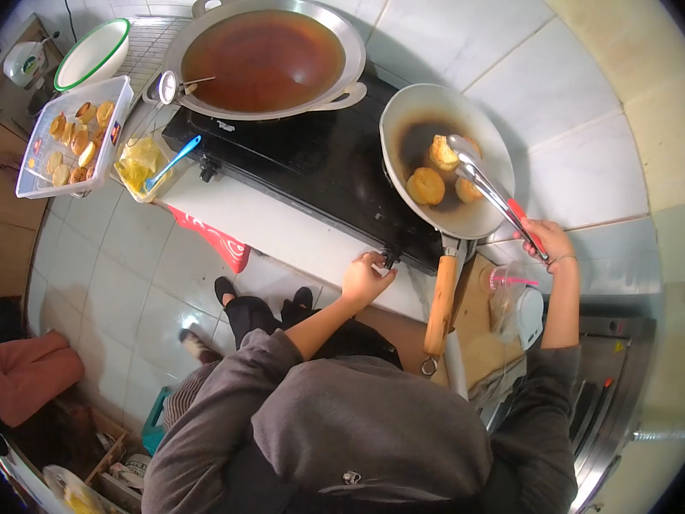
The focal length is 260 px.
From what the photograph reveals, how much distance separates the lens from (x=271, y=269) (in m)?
1.193

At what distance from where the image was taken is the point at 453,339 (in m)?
0.569

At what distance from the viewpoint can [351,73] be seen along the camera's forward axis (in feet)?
1.196

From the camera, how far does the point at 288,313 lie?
3.780 ft

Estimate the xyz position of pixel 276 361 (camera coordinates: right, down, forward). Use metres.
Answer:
(-0.083, 0.132, 0.306)

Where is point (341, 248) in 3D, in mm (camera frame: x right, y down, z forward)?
(-2, -17, 542)

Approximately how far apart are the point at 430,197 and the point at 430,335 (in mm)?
233

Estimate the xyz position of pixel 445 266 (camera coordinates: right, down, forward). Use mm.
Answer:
(156, 15, 380)

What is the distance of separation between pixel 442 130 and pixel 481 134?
0.093m

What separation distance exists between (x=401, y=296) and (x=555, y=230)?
0.360 m

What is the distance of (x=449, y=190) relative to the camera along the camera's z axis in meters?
0.485

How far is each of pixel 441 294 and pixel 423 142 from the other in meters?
0.298

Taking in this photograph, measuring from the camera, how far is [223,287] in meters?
1.126

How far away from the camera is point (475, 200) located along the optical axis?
491 mm

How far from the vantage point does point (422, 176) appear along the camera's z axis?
42.7 cm

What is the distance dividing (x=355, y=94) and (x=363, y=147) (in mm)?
197

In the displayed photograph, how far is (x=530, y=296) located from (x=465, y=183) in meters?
0.458

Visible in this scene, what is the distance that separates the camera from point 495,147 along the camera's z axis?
0.456 m
